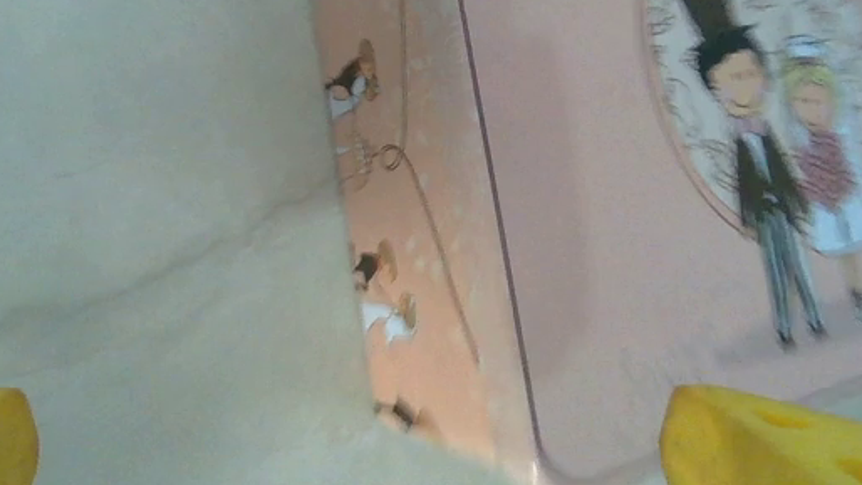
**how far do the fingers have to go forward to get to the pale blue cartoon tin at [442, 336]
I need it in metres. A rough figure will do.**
no pale blue cartoon tin in view

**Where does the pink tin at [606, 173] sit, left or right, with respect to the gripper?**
right

